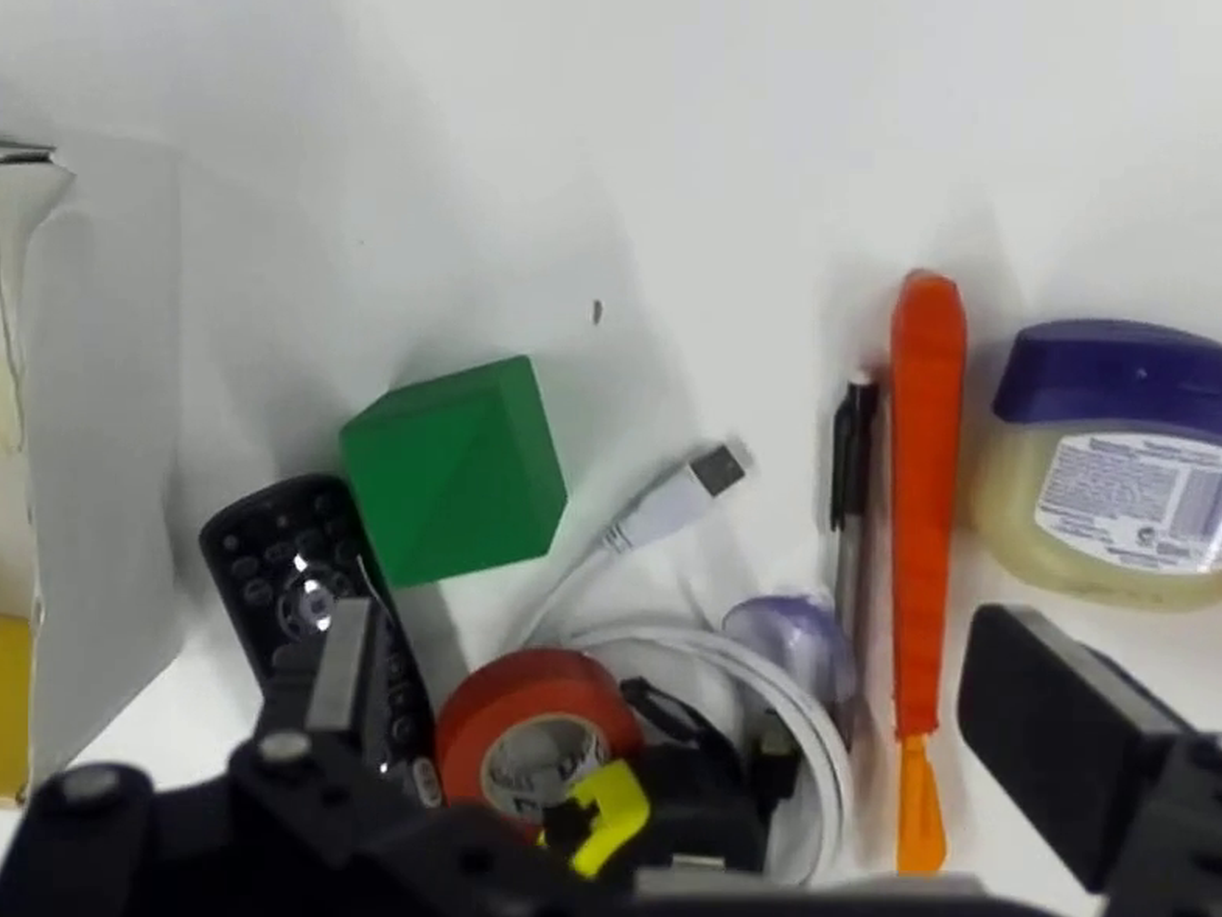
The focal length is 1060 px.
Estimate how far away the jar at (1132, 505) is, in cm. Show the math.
True size: about 6.9 cm
Edges: (1104, 602), (1183, 333)
Size in the image = sqrt((1183 - 1104)^2 + (602 - 333)^2) = 280 px
Distance = focal length * true size / size in the image = 1060 * 6.9 / 280 = 26.1 cm
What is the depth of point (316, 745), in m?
0.117
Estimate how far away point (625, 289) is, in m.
0.318
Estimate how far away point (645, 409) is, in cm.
32.8
